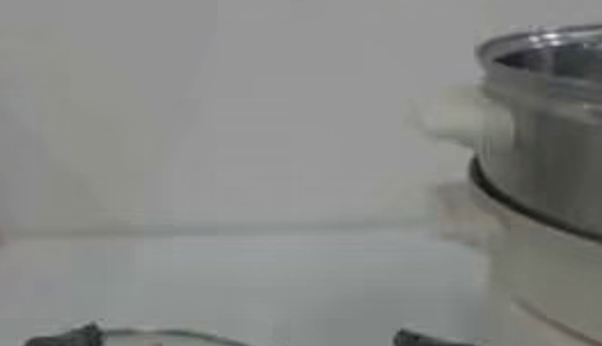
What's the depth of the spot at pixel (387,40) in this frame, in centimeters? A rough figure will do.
75cm
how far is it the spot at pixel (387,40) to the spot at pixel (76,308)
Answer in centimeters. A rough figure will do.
39cm
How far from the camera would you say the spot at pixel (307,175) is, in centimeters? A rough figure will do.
79cm
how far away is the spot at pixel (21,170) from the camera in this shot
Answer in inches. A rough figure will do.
31in
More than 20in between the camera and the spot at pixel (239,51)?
yes
